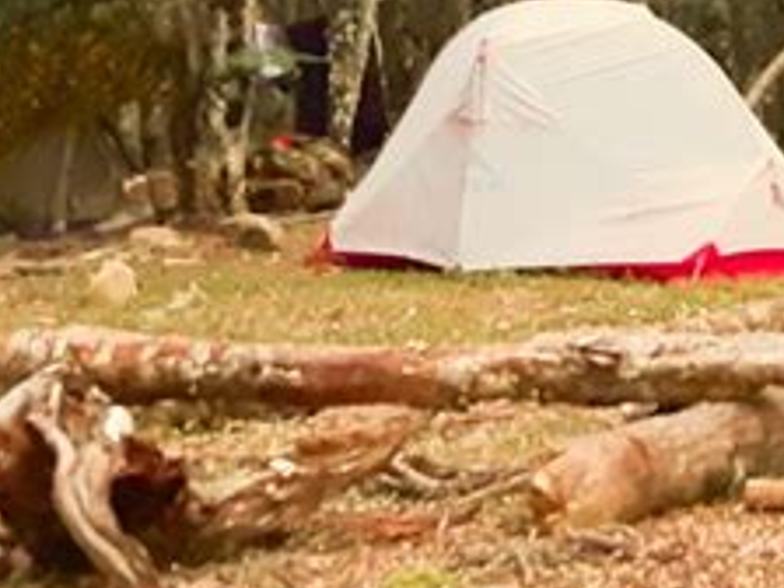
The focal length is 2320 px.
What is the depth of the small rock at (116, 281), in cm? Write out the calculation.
Edges: (87, 281), (138, 281)
Physical span ≈ 29.5 cm
Span in pixels = 138 - 87 = 51 px
Depth = focal length * physical span / span in pixels = 2320 * 29.5 / 51 = 1342.0 cm
